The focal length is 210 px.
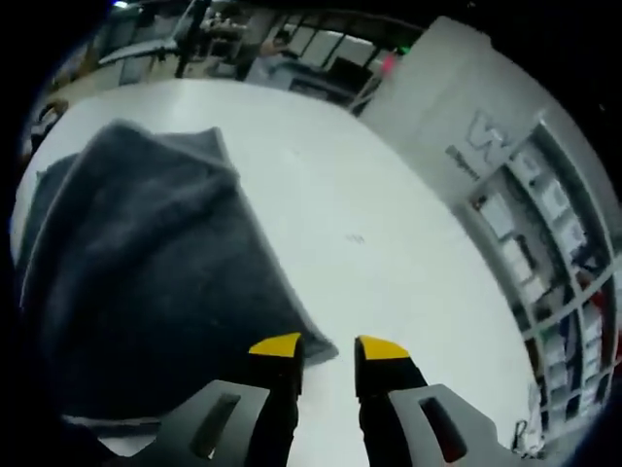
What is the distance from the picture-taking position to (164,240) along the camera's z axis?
5.58 inches

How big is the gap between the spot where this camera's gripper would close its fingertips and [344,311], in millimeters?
80

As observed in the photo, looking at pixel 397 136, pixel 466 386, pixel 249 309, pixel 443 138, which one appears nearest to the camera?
pixel 249 309

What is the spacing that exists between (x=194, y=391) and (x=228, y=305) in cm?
7.7

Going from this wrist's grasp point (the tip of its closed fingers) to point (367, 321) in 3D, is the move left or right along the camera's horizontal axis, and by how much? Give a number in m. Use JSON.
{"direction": "right", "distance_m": 0.037}

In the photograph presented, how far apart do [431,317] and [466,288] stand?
0.684ft

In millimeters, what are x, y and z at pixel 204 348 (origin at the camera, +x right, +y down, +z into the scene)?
(-87, 78, 118)

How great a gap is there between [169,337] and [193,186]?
0.145 m

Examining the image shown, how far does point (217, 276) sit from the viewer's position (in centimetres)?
15.5

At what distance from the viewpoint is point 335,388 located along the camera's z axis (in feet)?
0.491

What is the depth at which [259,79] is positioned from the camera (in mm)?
1808

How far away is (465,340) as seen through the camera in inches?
10.83

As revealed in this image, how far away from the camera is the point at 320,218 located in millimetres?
274

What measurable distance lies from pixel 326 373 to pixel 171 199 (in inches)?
8.39

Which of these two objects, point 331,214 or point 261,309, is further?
point 331,214

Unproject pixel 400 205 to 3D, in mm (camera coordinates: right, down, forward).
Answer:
(173, -82, 435)

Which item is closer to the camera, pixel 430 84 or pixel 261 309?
pixel 261 309

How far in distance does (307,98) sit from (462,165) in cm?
194.8

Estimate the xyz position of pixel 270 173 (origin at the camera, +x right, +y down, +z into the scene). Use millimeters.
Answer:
(-77, -100, 283)

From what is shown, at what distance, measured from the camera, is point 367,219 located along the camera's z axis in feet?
1.082

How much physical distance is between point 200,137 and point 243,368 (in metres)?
0.295

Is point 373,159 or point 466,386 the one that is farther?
point 373,159

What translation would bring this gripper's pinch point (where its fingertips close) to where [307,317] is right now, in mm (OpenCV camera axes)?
(-26, 14, 54)

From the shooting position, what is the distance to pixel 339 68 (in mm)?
2552

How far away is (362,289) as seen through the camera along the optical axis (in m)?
0.234

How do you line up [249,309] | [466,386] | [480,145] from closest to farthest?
1. [249,309]
2. [466,386]
3. [480,145]

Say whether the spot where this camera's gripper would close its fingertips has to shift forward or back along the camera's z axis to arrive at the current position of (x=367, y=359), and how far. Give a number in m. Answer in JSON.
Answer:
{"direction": "back", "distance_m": 0.050}
